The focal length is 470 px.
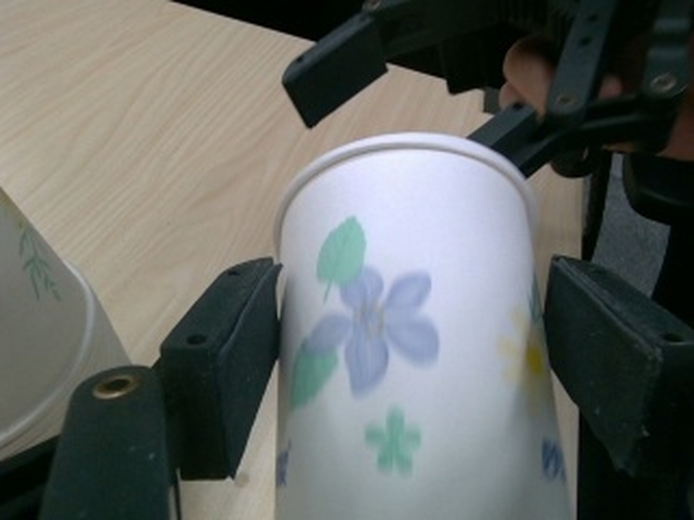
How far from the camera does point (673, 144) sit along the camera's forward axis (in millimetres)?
204

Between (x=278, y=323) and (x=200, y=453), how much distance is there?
27 millimetres

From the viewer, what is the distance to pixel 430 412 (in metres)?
0.066

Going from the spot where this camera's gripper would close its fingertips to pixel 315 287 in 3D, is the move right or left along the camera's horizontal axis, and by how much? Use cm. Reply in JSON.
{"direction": "left", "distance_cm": 2.0}

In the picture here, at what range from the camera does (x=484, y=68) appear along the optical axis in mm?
191

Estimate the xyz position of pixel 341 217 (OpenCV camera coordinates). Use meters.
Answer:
(-0.001, -0.007, 0.084)

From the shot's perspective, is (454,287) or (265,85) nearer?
(454,287)

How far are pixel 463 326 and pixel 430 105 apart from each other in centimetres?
38.6

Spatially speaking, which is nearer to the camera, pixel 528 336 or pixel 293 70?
pixel 528 336

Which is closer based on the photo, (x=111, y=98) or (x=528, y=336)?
(x=528, y=336)

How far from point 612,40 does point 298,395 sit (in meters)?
0.141

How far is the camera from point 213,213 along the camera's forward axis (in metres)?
0.313

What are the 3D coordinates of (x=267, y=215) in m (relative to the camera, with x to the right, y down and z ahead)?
(-0.052, -0.030, 0.318)

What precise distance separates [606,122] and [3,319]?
15.7cm

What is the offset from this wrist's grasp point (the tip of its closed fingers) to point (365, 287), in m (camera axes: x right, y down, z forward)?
(-0.011, -0.003, -0.037)

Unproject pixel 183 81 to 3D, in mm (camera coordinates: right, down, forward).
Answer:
(-138, -152, 405)

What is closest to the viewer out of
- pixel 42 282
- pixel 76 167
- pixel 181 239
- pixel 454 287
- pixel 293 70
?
pixel 454 287

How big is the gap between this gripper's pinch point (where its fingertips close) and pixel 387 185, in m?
0.037

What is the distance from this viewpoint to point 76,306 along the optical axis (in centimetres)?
13.6

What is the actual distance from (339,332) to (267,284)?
0.019 meters

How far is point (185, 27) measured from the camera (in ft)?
1.521

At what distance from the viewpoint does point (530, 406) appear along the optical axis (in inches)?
2.91

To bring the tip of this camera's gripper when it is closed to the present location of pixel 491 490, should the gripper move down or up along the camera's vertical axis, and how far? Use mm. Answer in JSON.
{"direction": "down", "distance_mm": 25}

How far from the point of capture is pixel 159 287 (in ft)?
0.894

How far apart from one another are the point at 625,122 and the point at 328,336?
102 mm

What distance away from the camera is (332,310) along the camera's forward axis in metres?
0.077

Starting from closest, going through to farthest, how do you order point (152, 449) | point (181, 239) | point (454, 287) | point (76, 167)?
1. point (152, 449)
2. point (454, 287)
3. point (181, 239)
4. point (76, 167)
